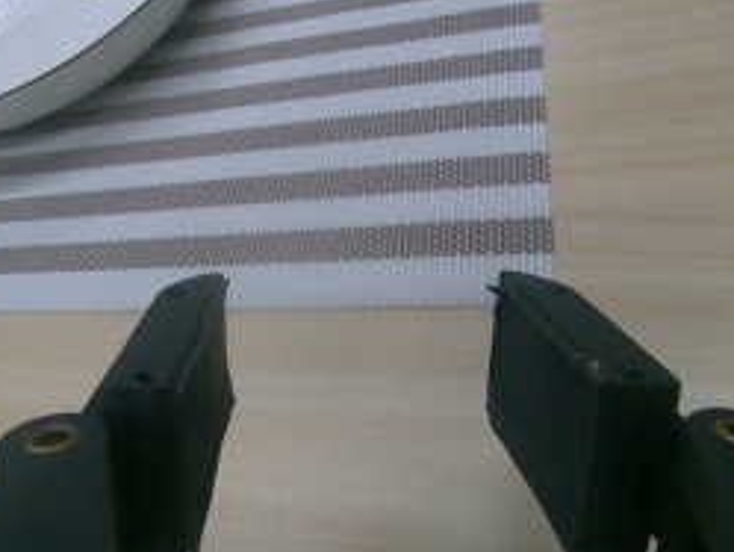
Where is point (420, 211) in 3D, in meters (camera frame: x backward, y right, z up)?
(-0.182, 0.014, 0.018)

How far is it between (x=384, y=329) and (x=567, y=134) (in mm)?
77

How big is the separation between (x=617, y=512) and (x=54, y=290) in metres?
0.18

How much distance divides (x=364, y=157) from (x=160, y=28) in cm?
10.1

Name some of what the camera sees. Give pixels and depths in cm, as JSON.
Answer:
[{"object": "mat", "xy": [269, 169], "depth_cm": 20.4}]

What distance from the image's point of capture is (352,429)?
0.15 metres

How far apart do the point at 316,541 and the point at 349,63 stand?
0.518ft

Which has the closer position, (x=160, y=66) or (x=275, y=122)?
(x=275, y=122)

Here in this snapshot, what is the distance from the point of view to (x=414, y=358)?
0.16m

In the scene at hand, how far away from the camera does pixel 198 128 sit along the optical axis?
22.4 centimetres

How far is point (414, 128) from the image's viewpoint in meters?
0.20

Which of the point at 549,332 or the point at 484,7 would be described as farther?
the point at 484,7

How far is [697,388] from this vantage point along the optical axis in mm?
141

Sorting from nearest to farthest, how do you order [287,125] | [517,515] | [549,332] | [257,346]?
1. [549,332]
2. [517,515]
3. [257,346]
4. [287,125]

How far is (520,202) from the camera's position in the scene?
17.6 cm

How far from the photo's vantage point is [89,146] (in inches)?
9.21

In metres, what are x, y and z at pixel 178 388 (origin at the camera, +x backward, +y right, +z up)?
(-0.071, -0.021, -0.013)

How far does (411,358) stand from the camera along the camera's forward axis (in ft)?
0.52
